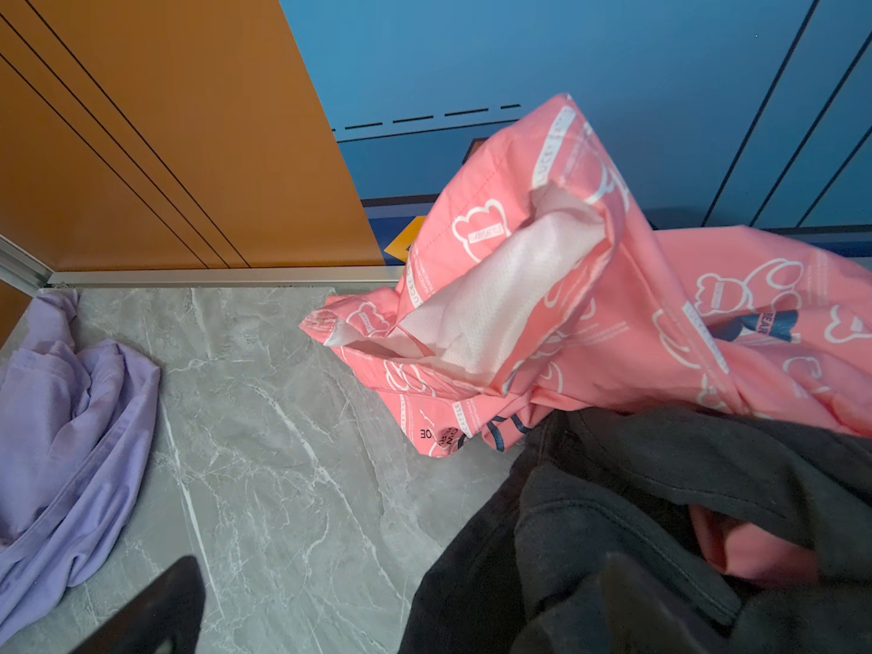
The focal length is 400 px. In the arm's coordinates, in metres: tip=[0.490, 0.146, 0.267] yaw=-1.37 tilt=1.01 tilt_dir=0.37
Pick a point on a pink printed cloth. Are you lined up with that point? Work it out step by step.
Pink printed cloth: at (648, 310)
Where the gripper would land if lowered vertically: (461, 584)
Gap right in the image ≈ 0.104 m
Gap up in the image ≈ 0.108 m
Image right, in the arm's axes = (cos(yaw), sin(yaw)) = (cos(-1.37), sin(-1.37)) = (0.199, -0.980)
Image up, in the arm's axes = (-sin(yaw), cos(yaw)) = (0.980, 0.199)
Move = gap right × image right + gap up × image up = 0.104 × (0.199, -0.980) + 0.108 × (0.980, 0.199) = (0.127, -0.080) m
Goal = tip + move = (0.490, 0.146) + (0.127, -0.080) = (0.617, 0.066) m
Length of the move = √(0.127² + (-0.080)²) = 0.150 m
Lined up (within 0.02 m)? 0.150 ≥ 0.02, so no
